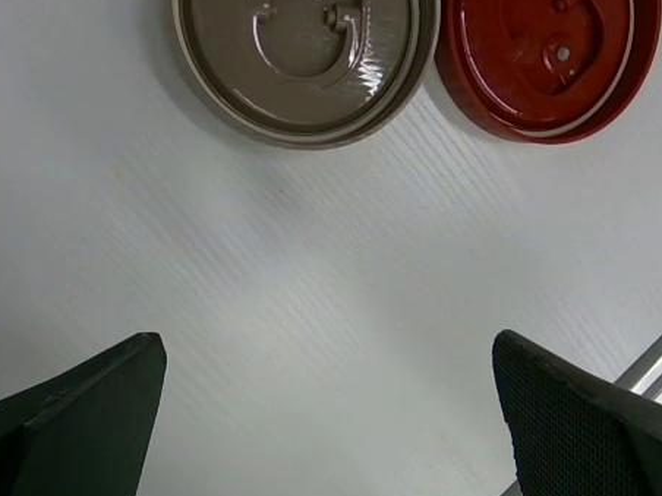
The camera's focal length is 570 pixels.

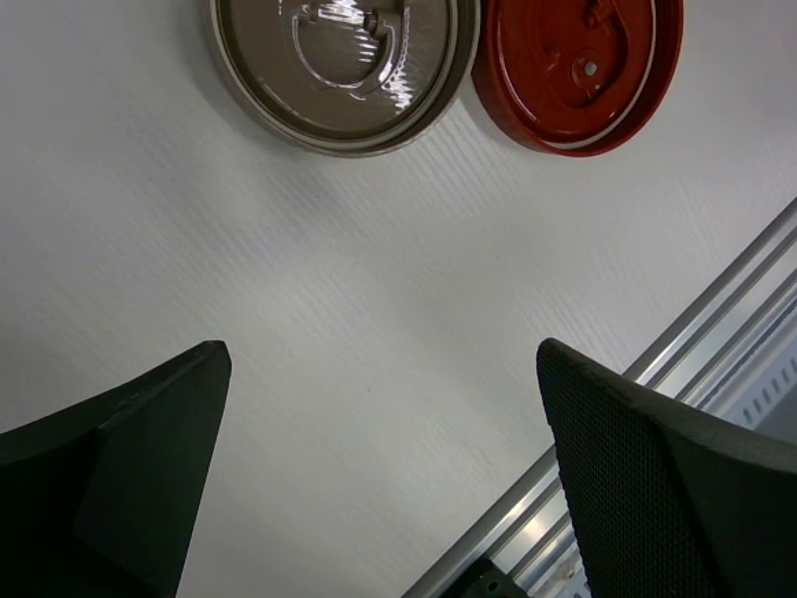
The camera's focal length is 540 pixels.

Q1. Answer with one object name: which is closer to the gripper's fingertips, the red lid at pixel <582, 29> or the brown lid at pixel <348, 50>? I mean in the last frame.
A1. The brown lid.

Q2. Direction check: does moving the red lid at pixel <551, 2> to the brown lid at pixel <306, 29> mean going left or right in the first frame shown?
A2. Left.

